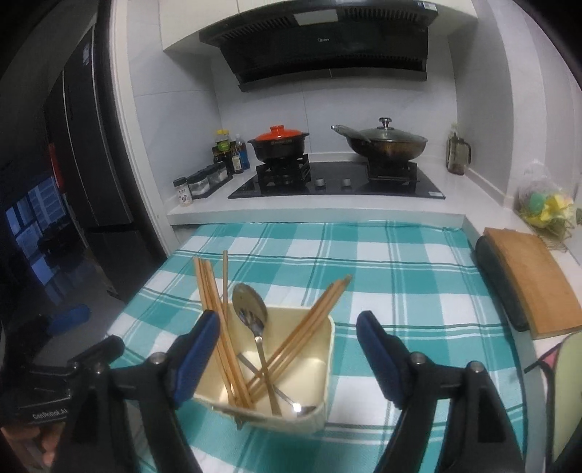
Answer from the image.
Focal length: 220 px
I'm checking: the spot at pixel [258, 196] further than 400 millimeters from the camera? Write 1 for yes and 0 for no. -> 1
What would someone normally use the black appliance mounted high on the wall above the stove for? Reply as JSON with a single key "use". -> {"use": "drawing away smoke and steam while cooking"}
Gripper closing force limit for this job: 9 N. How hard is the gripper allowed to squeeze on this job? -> The gripper may squeeze with up to 9 N.
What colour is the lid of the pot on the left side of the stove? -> Orange-red
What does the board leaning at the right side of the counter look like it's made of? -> Wood, by the look of it
